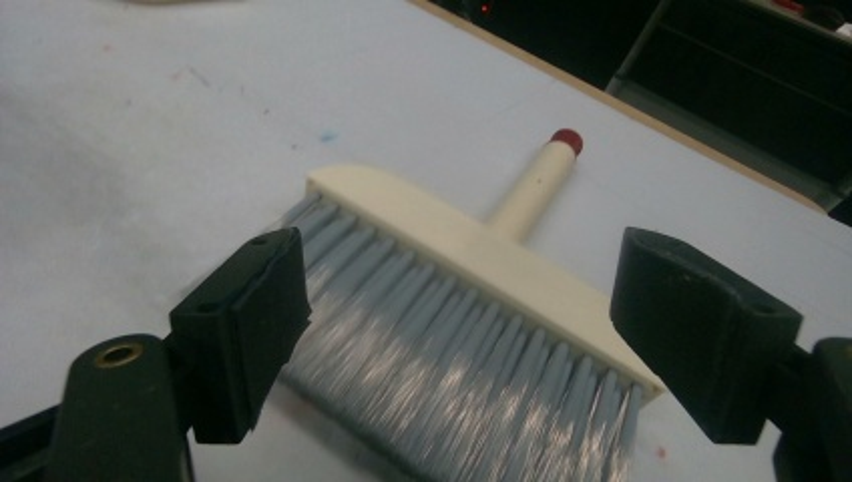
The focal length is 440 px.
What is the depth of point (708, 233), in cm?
28.9
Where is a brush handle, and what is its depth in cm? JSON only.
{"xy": [515, 215], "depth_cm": 22.1}
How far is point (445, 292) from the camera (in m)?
0.168
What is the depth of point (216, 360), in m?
0.065
